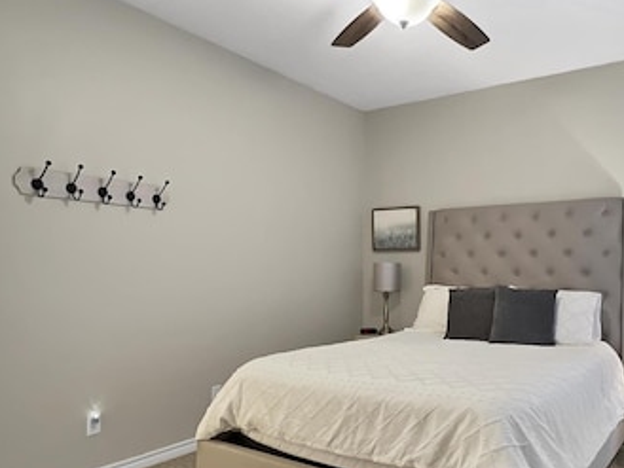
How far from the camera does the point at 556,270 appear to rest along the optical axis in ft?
11.8

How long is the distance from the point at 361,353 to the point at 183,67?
7.10 ft

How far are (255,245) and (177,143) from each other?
88cm

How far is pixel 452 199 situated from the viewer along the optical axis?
14.4ft

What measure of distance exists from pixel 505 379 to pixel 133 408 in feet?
7.48

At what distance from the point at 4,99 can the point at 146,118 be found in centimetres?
72

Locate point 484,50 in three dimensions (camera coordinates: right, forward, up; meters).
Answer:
(1.20, 3.58, 1.25)

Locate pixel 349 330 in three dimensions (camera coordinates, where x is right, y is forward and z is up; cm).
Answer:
(38, 484, -92)

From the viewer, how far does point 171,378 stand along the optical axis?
11.5 ft

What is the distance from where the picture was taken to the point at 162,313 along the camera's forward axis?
348 centimetres

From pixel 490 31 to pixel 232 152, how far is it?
1.92m

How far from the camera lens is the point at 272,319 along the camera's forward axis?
4.12 meters

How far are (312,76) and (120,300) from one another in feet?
7.30

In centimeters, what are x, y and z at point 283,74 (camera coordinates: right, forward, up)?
(-17, 434, 120)

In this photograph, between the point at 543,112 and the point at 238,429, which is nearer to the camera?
the point at 238,429

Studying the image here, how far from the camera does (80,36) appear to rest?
3281mm

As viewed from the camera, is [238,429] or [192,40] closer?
[238,429]

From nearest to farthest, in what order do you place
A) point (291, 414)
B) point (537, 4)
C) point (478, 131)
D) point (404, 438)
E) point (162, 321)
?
1. point (404, 438)
2. point (291, 414)
3. point (537, 4)
4. point (162, 321)
5. point (478, 131)

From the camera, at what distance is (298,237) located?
173 inches

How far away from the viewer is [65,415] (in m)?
3.03

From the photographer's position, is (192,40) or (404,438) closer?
(404,438)

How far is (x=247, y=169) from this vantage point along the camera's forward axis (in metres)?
4.03

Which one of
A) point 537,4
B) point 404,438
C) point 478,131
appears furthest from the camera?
point 478,131
